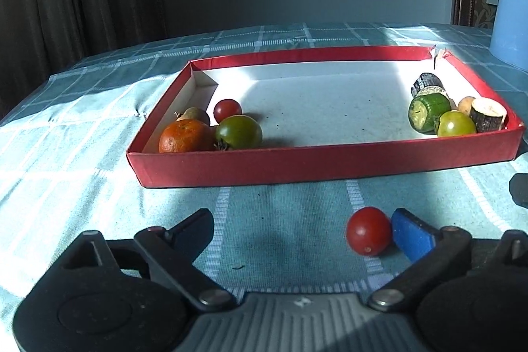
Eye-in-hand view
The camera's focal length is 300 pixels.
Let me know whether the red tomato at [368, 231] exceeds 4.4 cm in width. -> no
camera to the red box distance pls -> about 32.7 cm
